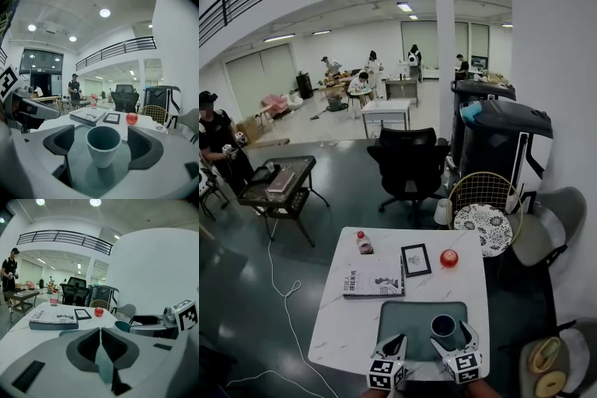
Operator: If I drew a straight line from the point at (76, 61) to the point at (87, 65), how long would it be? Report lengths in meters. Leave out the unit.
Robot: 1.97
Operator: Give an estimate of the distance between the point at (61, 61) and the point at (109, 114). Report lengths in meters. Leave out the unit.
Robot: 6.17
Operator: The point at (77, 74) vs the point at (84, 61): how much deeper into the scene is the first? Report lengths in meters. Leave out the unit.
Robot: 0.81
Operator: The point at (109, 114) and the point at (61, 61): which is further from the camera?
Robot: point at (61, 61)
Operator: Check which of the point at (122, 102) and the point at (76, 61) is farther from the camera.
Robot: point at (76, 61)
